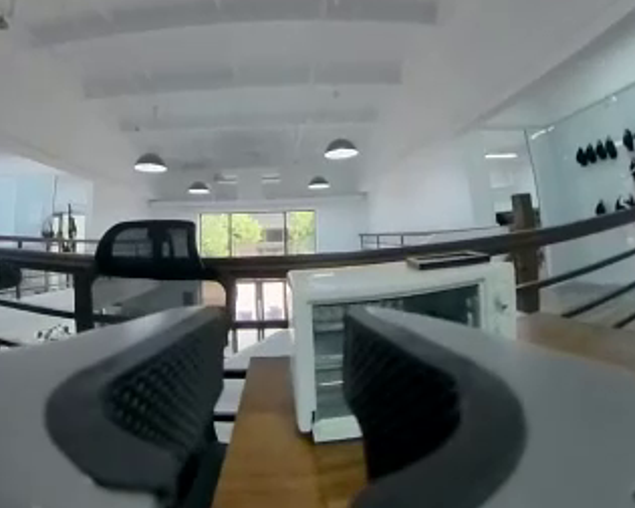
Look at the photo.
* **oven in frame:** 1
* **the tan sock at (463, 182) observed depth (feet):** no tan sock visible
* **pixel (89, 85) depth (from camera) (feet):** 11.4
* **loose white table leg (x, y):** not in frame
